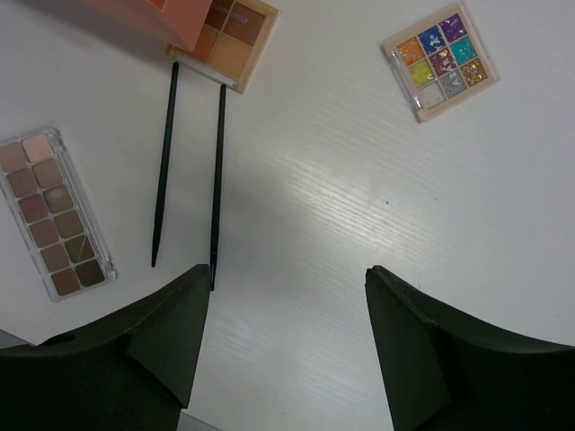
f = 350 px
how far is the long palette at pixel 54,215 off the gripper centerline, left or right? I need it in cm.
left 18.5 cm
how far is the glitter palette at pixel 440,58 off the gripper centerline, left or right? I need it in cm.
right 12.2 cm
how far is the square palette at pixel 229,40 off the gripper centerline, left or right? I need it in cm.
left 4.5 cm
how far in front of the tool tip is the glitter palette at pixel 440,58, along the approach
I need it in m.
about 0.198 m
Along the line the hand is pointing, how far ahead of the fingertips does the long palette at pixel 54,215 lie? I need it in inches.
about 4.1 in
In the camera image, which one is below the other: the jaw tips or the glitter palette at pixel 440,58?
the jaw tips
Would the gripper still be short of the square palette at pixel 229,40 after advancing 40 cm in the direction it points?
no
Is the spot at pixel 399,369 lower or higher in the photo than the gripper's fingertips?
lower
